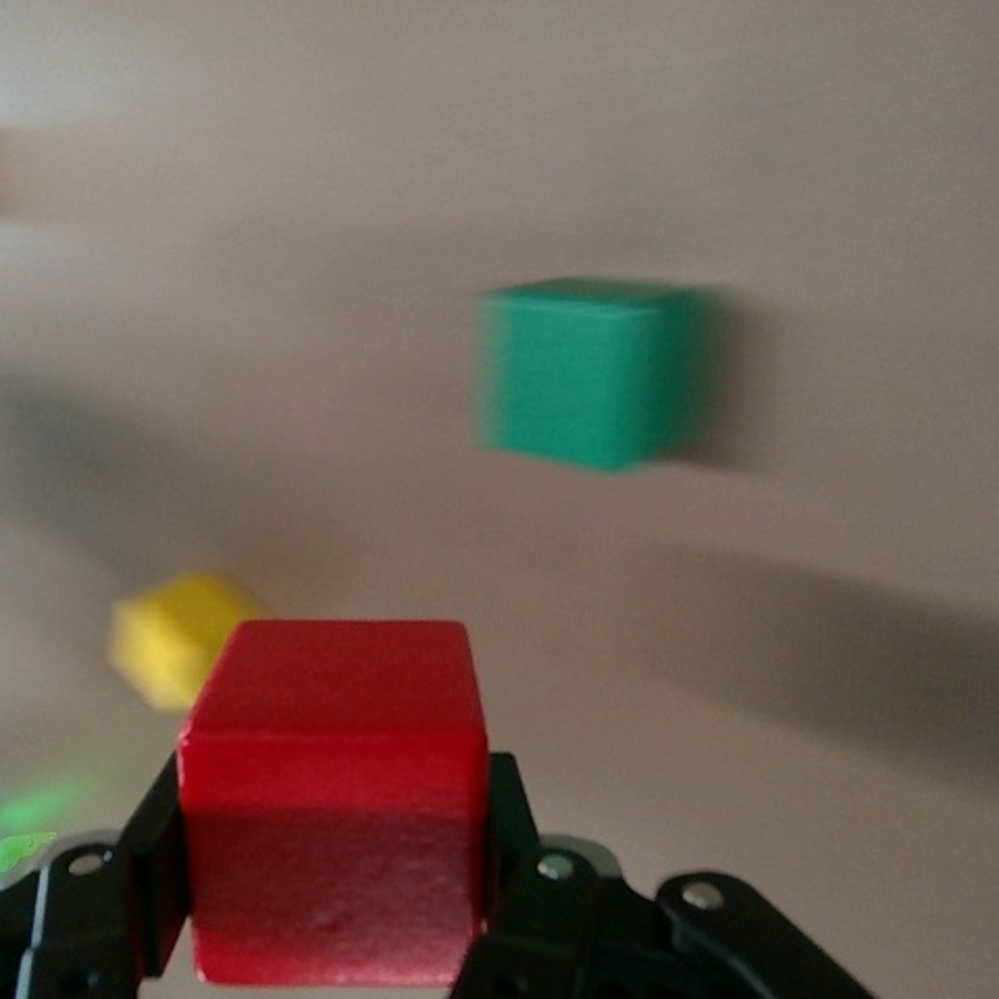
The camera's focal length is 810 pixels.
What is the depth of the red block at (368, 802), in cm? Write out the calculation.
Actual span ~ 4.9 cm
Endpoints: (181, 801), (485, 804)
Apparent span = sqrt((485 - 181)**2 + (804 - 801)**2) = 304 px
Depth = focal length * actual span / apparent span = 810 * 4.9 / 304 = 13.1 cm
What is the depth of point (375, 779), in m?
0.13
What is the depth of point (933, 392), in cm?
21.8
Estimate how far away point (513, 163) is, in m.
0.28
